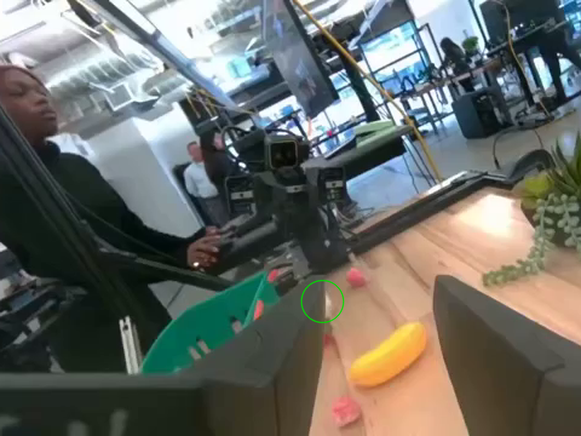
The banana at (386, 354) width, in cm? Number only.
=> 3.5
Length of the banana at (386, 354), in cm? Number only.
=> 9.1
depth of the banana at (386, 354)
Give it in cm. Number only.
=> 39.1
